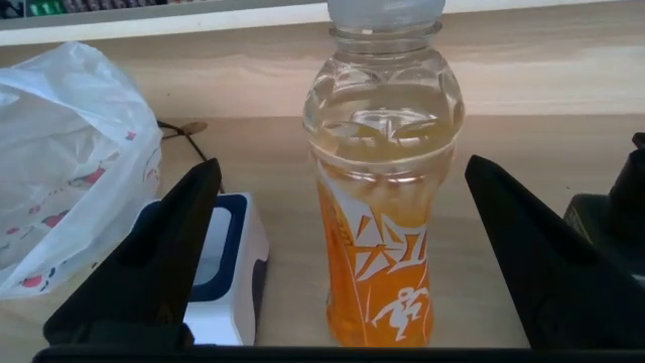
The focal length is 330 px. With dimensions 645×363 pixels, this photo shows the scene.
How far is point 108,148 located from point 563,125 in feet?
2.05

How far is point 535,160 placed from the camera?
1.201 ft

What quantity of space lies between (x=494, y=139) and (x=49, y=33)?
1.894 feet

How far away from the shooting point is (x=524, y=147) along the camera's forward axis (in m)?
0.39

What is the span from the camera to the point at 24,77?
31.5 centimetres

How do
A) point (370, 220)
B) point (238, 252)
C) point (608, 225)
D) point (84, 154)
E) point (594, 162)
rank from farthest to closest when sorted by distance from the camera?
point (84, 154), point (594, 162), point (238, 252), point (608, 225), point (370, 220)

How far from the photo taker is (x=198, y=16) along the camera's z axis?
0.38 meters

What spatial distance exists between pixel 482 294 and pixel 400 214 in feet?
0.55

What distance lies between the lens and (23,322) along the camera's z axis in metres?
0.27

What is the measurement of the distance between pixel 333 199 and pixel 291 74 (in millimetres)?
406

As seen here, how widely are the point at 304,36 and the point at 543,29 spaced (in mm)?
291

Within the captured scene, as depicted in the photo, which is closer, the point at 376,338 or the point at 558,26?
the point at 376,338

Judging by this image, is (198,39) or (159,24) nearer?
(159,24)

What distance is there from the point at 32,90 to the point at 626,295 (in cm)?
42.9

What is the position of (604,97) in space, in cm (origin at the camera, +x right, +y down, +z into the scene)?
(35.4, -10.3, 41.5)

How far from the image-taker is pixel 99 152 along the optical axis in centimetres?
48.8

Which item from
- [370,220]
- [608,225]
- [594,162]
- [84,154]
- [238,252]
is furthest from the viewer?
[84,154]

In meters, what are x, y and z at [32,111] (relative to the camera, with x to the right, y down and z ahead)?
(-0.365, -0.086, 0.416)

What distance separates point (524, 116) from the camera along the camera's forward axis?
444 mm

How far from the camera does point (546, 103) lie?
0.43 m

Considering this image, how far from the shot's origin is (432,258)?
0.911ft

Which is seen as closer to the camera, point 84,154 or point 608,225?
point 608,225

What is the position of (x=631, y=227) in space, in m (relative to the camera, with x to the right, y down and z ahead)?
(0.140, 0.022, 0.150)
